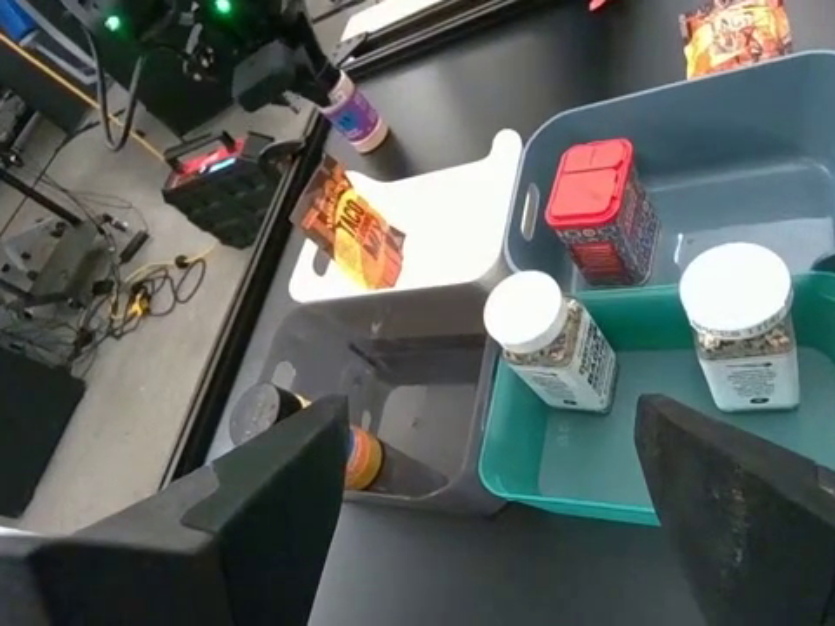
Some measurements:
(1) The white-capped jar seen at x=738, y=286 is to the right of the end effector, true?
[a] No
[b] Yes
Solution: b
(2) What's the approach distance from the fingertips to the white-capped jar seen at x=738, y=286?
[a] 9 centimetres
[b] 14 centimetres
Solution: b
